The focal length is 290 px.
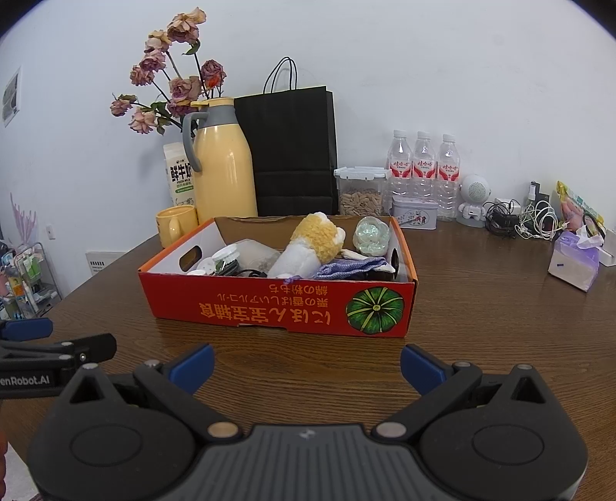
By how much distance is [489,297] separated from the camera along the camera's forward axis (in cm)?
35.5

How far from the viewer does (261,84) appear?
2.132ft

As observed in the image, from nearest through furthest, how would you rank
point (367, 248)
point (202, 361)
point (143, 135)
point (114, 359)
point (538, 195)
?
point (202, 361) < point (114, 359) < point (367, 248) < point (538, 195) < point (143, 135)

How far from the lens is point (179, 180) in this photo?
0.650 metres

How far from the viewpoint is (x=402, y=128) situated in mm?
635

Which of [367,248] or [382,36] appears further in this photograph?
[382,36]

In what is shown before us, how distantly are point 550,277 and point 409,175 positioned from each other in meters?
0.409

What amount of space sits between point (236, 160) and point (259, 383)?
1.523 feet

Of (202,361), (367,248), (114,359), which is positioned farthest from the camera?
(367,248)

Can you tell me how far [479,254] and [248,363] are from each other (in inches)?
18.43

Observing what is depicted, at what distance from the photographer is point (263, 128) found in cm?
62.1

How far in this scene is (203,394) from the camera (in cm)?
24.1

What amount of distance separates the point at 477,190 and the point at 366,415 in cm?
63.1

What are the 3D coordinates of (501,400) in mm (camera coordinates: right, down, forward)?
(52, 33, 60)

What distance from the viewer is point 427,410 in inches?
2.43

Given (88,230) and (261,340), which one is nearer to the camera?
(261,340)

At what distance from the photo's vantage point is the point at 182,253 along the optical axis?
0.408m

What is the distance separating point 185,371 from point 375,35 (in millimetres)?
813

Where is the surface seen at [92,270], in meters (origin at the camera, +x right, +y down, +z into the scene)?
(-1.100, -0.039, 1.156)

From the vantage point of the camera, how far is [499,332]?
288mm

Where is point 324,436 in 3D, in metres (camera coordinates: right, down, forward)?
(0.003, 0.033, 0.054)

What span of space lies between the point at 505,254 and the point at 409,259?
34.5 cm

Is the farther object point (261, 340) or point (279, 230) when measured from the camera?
point (279, 230)
